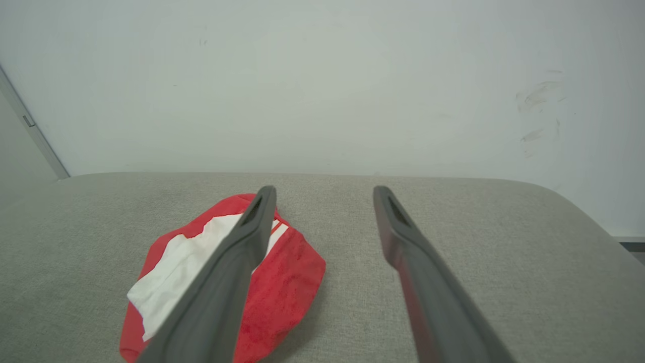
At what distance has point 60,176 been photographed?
0.806 metres

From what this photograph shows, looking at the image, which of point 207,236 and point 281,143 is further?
point 281,143

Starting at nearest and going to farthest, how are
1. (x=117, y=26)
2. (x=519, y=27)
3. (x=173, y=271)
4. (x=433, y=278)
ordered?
(x=433, y=278), (x=173, y=271), (x=519, y=27), (x=117, y=26)

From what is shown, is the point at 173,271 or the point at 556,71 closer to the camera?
the point at 173,271

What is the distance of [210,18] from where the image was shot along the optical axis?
0.525 meters

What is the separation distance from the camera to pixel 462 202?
387 mm

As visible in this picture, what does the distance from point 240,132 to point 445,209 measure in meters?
0.518

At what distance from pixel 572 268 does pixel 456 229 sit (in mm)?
131

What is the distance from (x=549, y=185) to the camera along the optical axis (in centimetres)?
60.5

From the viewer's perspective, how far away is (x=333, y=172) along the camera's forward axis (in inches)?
26.38

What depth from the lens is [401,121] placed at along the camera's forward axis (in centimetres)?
57.9

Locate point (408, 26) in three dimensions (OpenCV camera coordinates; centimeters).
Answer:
(17.6, -30.7, 48.7)

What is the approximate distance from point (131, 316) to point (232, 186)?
0.926 ft

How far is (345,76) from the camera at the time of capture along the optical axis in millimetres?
548

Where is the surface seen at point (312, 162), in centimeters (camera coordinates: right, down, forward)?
(-2.4, -4.6, 66.4)

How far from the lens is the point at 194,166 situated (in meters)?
0.725

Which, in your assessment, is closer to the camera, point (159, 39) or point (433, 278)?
point (433, 278)

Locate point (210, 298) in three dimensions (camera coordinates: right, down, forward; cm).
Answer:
(-2.8, 3.1, 6.2)

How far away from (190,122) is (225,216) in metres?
0.482

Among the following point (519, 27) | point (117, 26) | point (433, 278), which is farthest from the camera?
point (117, 26)

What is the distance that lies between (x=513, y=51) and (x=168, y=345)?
0.670 metres

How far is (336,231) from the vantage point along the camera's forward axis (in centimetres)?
33.5

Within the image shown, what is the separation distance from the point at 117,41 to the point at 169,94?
0.538ft
